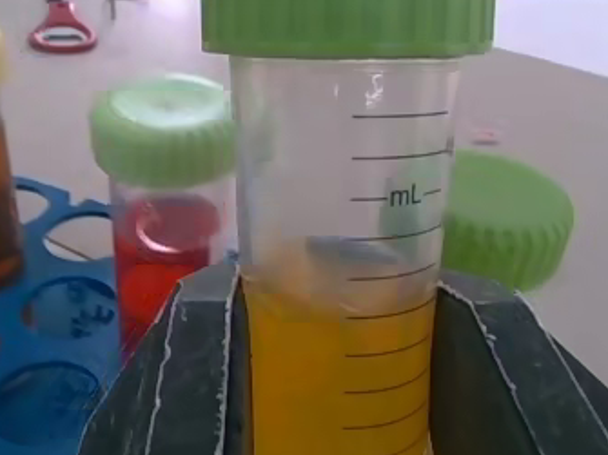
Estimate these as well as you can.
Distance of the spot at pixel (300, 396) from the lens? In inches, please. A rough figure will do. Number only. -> 3
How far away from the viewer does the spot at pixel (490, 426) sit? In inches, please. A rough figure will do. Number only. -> 3
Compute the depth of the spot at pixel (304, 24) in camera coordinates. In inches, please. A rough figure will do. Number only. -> 3
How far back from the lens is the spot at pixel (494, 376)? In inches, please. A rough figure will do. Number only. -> 3
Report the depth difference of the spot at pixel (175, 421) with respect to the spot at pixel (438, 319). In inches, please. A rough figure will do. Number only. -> -1
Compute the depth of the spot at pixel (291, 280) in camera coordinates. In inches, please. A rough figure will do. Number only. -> 3
